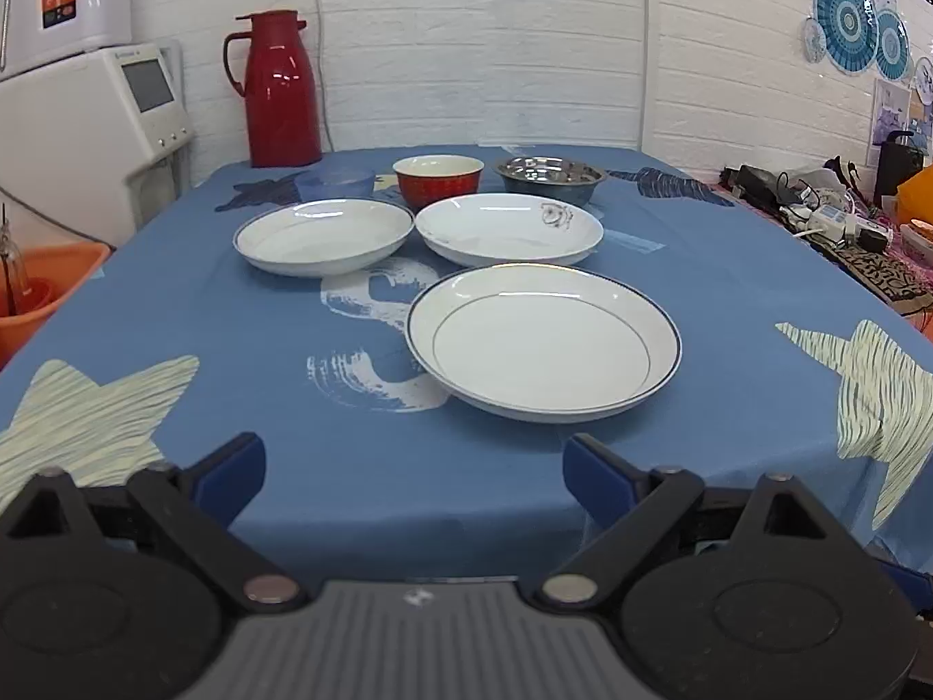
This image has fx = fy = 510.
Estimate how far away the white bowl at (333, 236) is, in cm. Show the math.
Actual size ≈ 17.1 cm
Opposite edges: (236, 249), (412, 226)
Apparent size = √((412 − 236)² + (249 − 226)²) = 177 px
Depth = focal length × actual size / apparent size = 510 × 17.1 / 177 = 49.3 cm
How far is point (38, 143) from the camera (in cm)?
66.9
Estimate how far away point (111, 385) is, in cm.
31.3
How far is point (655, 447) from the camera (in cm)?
25.7
